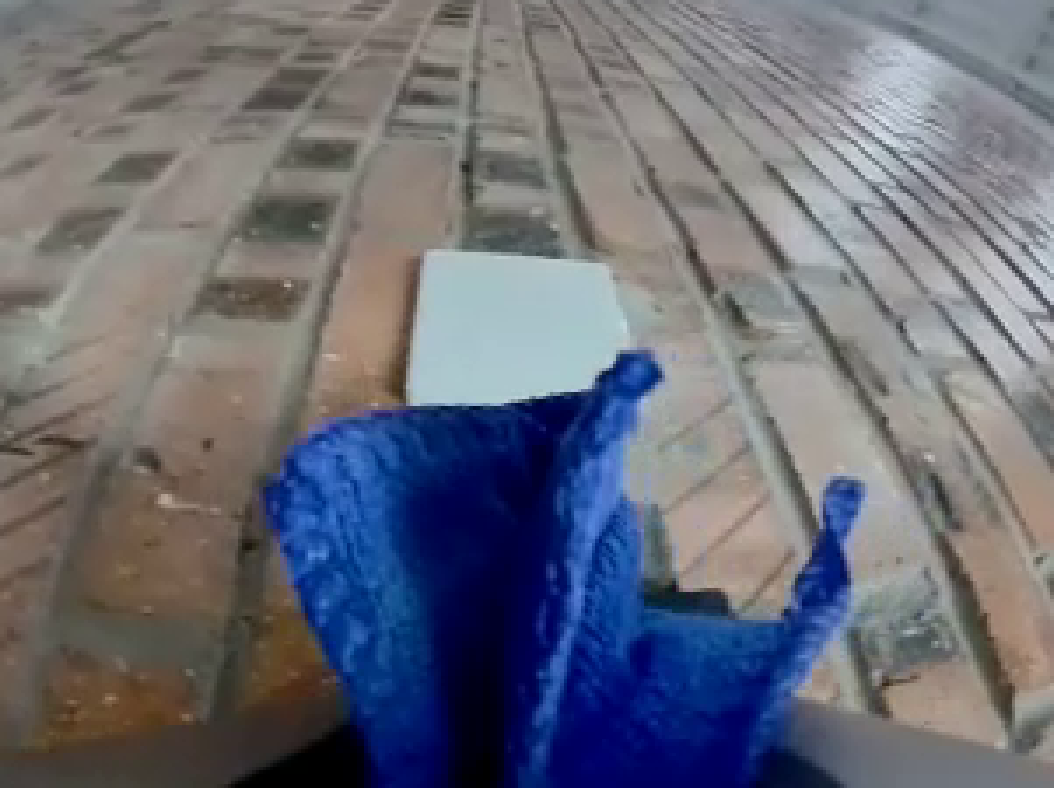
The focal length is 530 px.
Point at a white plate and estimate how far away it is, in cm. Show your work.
Location: (512, 323)
Endpoints: (411, 327), (628, 327)
Size in the image = 628 - 411 = 217 px
Real size ≈ 8.9 cm
Depth = focal length × real size / size in the image = 530 × 8.9 / 217 = 21.7 cm
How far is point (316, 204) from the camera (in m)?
0.26
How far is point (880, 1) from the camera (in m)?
3.46
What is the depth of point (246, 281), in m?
0.21
